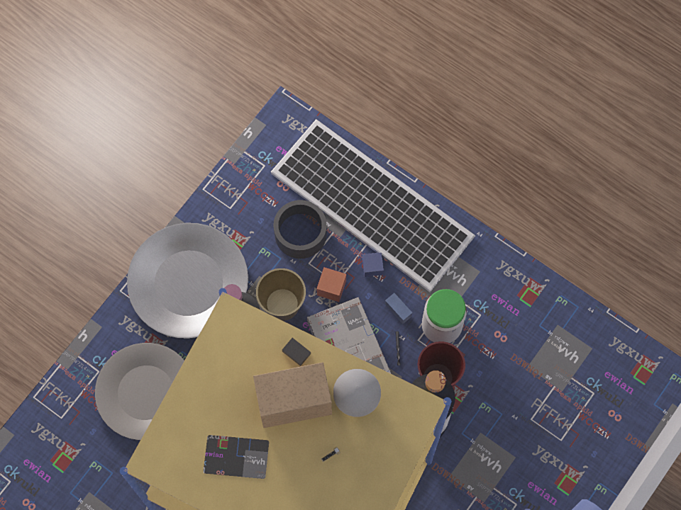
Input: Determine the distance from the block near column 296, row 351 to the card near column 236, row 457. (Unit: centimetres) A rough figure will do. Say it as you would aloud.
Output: seventeen centimetres
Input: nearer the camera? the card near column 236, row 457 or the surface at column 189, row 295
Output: the card near column 236, row 457
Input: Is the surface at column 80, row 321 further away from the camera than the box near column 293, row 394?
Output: yes
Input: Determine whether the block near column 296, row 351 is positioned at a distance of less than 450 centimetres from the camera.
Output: yes
